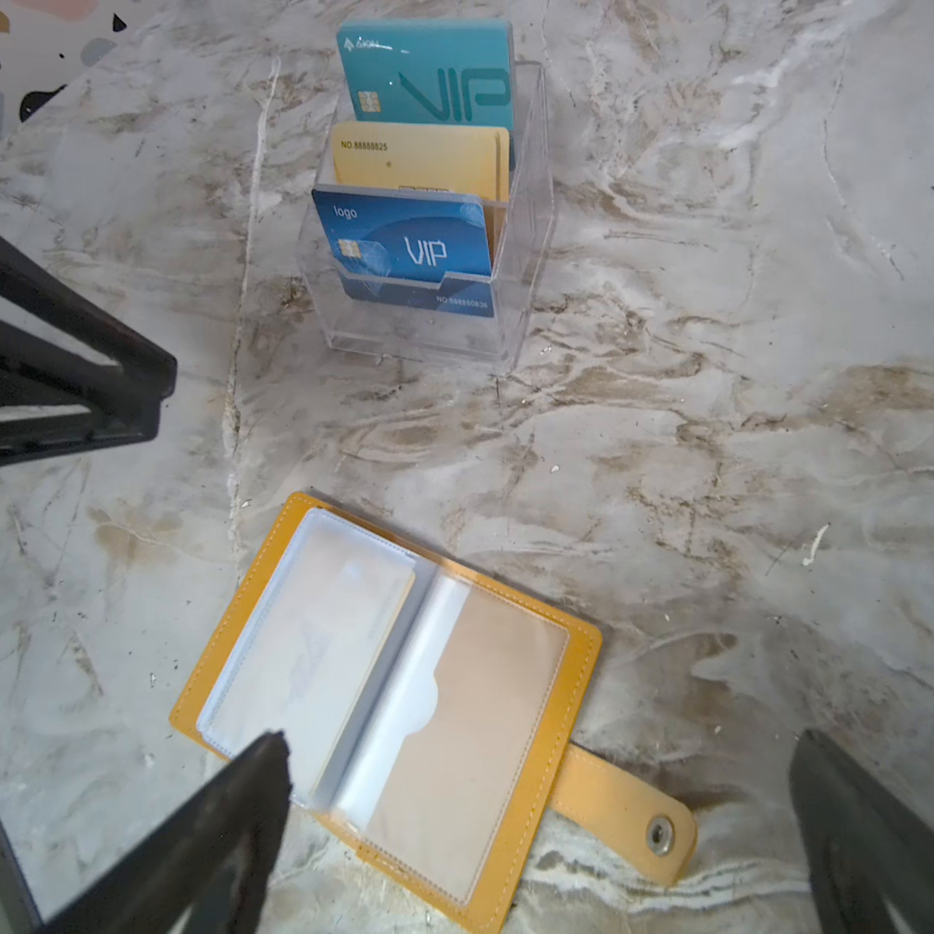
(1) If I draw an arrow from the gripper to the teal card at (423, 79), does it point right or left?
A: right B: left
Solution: B
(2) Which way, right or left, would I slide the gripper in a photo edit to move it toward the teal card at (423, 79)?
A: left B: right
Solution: A
